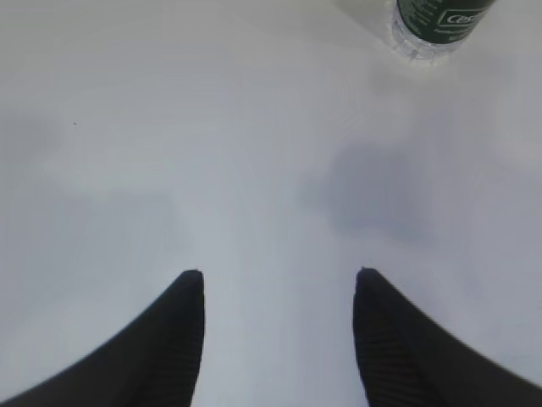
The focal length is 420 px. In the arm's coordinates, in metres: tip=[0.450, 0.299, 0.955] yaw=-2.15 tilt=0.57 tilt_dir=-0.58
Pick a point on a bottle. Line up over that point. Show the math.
Bottle: pixel (429, 29)
Where the gripper would land: (274, 284)
Gap right in the picture ≈ 0.106 m
Gap up in the picture ≈ 0.176 m
Picture right, in the arm's axes = (cos(yaw), sin(yaw)) = (cos(-2.15), sin(-2.15)) = (-0.547, -0.837)
Picture up, in the arm's axes = (-sin(yaw), cos(yaw)) = (0.837, -0.547)
Move = gap right * picture right + gap up * picture up = 0.106 * (-0.547, -0.837) + 0.176 * (0.837, -0.547) = (0.089, -0.185) m
Target = tip + move = (0.450, 0.299) + (0.089, -0.185) = (0.539, 0.114) m
Distance to move = sqrt(0.089^2 + (-0.185)^2) = 0.205 m
Lined up before the move (within 0.02 m)? 0.205 >= 0.02, so no
